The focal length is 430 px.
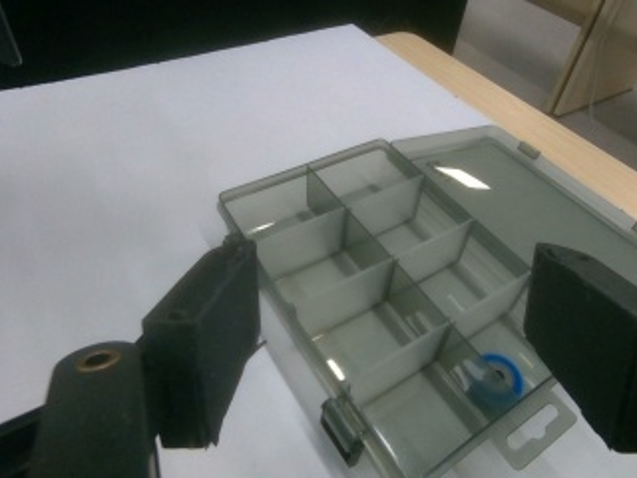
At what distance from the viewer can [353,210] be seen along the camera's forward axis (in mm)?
275

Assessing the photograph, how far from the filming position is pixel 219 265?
0.087m

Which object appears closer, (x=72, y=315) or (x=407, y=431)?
(x=407, y=431)

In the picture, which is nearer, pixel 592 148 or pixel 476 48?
pixel 592 148

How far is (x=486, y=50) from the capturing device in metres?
2.078

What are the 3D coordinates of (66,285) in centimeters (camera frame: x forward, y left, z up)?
(27.8, 15.4, -2.9)

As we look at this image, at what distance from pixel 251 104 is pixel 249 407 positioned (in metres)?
0.294

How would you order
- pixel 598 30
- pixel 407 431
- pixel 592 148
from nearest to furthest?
pixel 407 431 → pixel 592 148 → pixel 598 30

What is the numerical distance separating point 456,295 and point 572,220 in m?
0.127

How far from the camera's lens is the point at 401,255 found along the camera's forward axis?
0.245 metres

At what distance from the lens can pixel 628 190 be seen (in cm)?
38.2

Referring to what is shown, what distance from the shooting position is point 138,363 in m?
0.065

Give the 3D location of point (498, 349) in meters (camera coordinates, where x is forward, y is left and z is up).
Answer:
(0.248, -0.107, -0.066)

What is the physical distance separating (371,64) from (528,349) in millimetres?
362

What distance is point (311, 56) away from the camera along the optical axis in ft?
1.621

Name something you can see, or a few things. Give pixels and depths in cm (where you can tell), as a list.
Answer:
- small blue ring [498, 381]
- open organiser box [371, 249]: 26.2 cm

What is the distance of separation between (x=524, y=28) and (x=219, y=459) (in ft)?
8.872

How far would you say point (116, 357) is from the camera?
0.218 feet
